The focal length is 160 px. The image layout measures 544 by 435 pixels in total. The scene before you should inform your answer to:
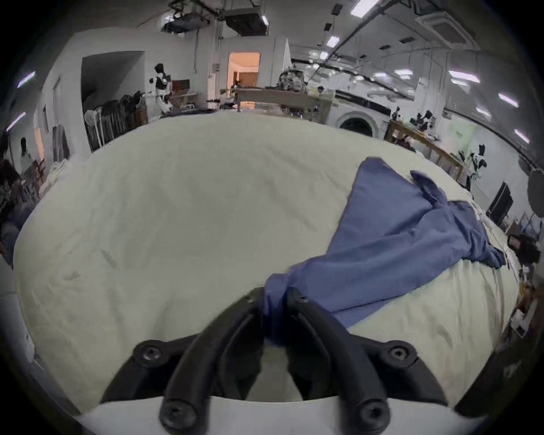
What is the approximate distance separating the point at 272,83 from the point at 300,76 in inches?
187.44

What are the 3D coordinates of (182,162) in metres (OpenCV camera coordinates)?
(-0.160, -0.099, 0.249)

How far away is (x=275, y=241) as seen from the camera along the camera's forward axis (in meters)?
0.152

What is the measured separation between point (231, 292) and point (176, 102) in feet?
15.538

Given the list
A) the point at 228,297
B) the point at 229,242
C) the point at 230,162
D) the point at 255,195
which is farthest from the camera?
the point at 230,162

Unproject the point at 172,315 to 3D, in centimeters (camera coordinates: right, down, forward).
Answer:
(-7.4, 7.2, 9.1)

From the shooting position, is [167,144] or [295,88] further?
[295,88]

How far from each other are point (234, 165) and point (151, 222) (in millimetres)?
153

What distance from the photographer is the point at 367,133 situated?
122.5 cm

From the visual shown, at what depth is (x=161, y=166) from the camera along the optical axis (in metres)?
0.234

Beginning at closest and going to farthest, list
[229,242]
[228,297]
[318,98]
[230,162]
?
[228,297]
[229,242]
[230,162]
[318,98]

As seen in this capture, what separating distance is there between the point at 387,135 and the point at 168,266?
6.142ft

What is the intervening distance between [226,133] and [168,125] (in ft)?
1.045

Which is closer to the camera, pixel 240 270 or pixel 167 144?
pixel 240 270

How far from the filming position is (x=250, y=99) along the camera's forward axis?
126.3 cm

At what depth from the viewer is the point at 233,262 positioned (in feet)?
0.430

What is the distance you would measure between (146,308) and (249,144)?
337 millimetres

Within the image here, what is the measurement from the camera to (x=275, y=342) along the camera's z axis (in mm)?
106

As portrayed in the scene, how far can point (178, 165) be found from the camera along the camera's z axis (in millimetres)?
238

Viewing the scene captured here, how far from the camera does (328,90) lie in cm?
114.0

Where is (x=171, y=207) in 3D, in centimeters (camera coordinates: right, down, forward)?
(-12.0, -1.3, 16.8)

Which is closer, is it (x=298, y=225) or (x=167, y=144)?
(x=298, y=225)

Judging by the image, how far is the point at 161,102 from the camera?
218.9 centimetres
